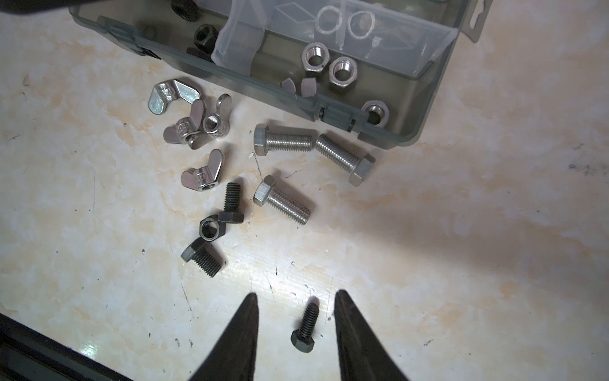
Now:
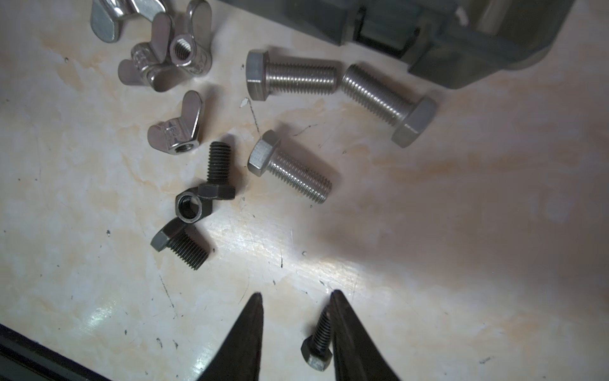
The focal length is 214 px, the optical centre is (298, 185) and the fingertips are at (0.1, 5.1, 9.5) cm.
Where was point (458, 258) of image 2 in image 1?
[401, 264]
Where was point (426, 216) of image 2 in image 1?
[377, 233]
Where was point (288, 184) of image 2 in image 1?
[281, 211]
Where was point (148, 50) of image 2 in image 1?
[188, 122]
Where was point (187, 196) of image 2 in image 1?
[208, 221]
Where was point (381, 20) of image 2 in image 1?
[332, 117]
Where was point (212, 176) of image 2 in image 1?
[227, 206]
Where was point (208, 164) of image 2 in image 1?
[225, 198]
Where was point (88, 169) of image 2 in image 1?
[132, 202]
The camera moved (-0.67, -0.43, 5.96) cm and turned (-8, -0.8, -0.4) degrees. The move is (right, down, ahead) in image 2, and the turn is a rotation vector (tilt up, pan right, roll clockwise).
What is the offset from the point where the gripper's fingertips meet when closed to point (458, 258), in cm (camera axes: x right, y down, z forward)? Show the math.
Same point in image 1: (401, 264)
Lens distortion: small
Corrected for the turn = (401, 264) rotated by (8, 0.8, 0.4) degrees = (400, 233)
Parallax in x = 400 - 458 = -58 px
Pixels from centre = 400 - 298 = 102 px
Depth = (focal length · move right - pixels from centre · move ahead) / parallax = (214 · (-0.67) - 102 · 5.96) / (-58) = (-143.38 - 607.92) / (-58) = -751.3 / (-58) = 13.0 cm
Right of the camera ≈ 9.8 cm
Down from the camera ≈ 4.1 cm
Offset = (right, down, depth) - fingertips = (9.8, 4.1, 13.0) - (0.1, 5.1, 9.5) = (9.7, -1.0, 3.5) cm
If I closed now, would that point be between the fingertips? no
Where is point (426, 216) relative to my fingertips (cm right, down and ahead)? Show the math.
Same point in image 1: (377, 233)
Lens distortion: small
Corrected for the turn = (377, 233) rotated by (8, 0.8, 0.4) degrees = (378, 203)
Parallax in x = 378 - 426 = -48 px
Pixels from centre = 378 - 298 = 80 px
Depth = (focal length · move right - pixels from centre · move ahead) / parallax = (214 · (-0.67) - 80 · 5.96) / (-48) = (-143.38 - 476.8) / (-48) = -620.18 / (-48) = 12.9 cm
Right of the camera ≈ 7.8 cm
Down from the camera ≈ 1.7 cm
Offset = (right, down, depth) - fingertips = (7.8, 1.7, 12.9) - (0.1, 5.1, 9.5) = (7.7, -3.4, 3.4) cm
If I closed now, would that point be between the fingertips? no
